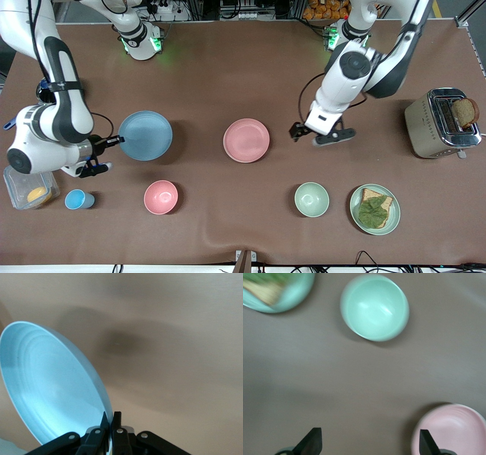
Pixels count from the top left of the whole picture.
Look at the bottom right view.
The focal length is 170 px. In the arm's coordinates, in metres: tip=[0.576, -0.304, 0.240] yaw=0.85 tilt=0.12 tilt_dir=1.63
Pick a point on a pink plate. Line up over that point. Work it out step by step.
Pink plate: at (456, 431)
Going straight down, the gripper lands at: (368, 400)
Offset right in the picture ≈ 0.215 m
Offset up in the picture ≈ -0.080 m
Picture right, in the arm's axes = (cos(yaw), sin(yaw)) = (cos(0.85), sin(0.85)) = (0.660, 0.751)
Picture up, in the arm's axes = (-sin(yaw), cos(yaw)) = (-0.751, 0.660)
Move = offset right × picture right + offset up × picture up = 0.215 × (0.660, 0.751) + (-0.080) × (-0.751, 0.660) = (0.202, 0.109) m
Goal = tip + move = (0.576, -0.304) + (0.202, 0.109) = (0.778, -0.195) m
Length of the move = √(0.202² + 0.109²) = 0.230 m
Already lined up (within 0.02 m)? 0.230 ≥ 0.02, so no
